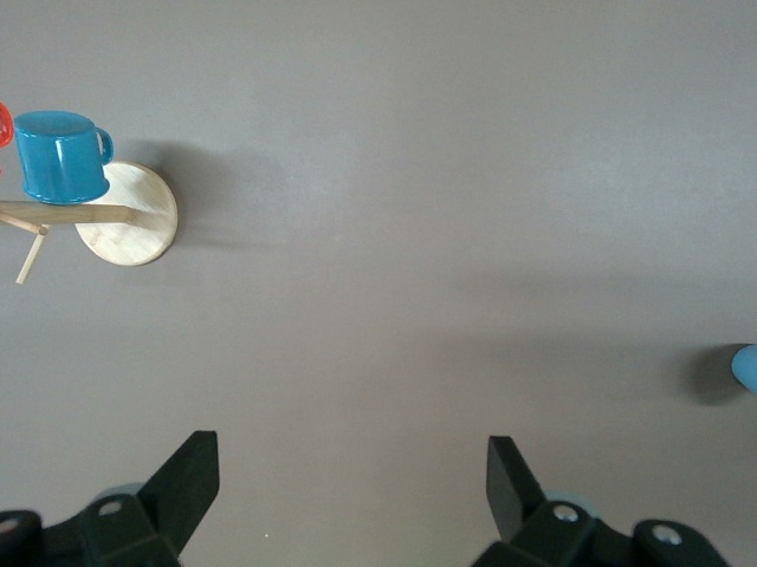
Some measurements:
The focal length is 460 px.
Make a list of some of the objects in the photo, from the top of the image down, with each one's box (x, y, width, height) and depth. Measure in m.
1. blue mug: [14, 111, 100, 93], 0.426 m
2. wooden mug rack: [0, 161, 177, 123], 0.579 m
3. light blue object: [544, 490, 56, 29], 0.635 m

